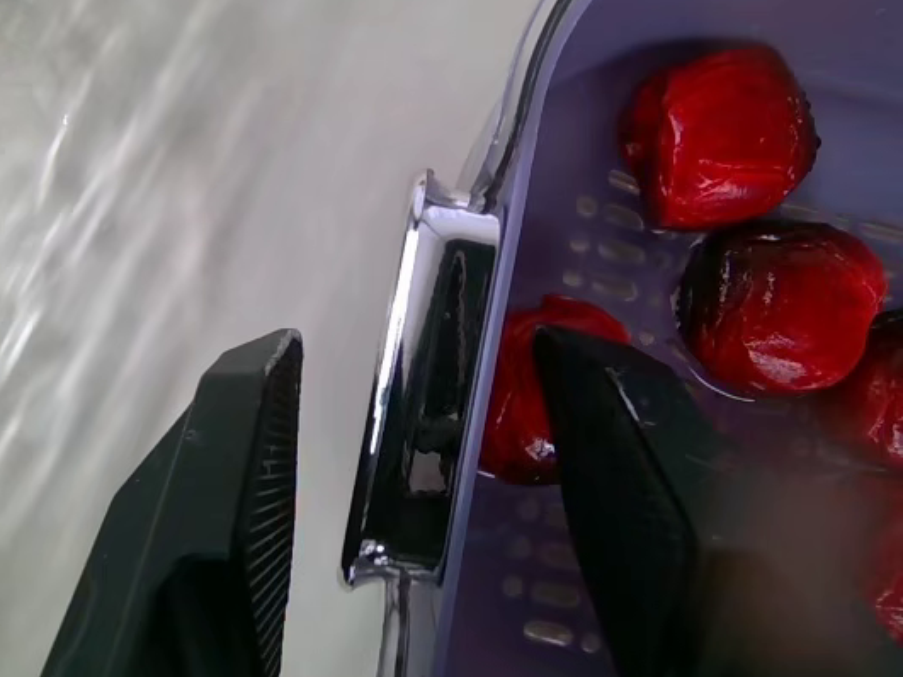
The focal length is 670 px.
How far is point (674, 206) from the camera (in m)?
0.107
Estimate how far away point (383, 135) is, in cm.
14.9
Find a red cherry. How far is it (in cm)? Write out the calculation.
Pixel: (720, 142)
Edges: (692, 63), (746, 219)
Size in pixels = √((746 - 692)² + (219 - 63)²) = 165 px
True size ≈ 2.6 cm
Depth = focal length · true size / size in pixels = 670 · 2.6 / 165 = 10.6 cm
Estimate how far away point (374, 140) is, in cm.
14.9
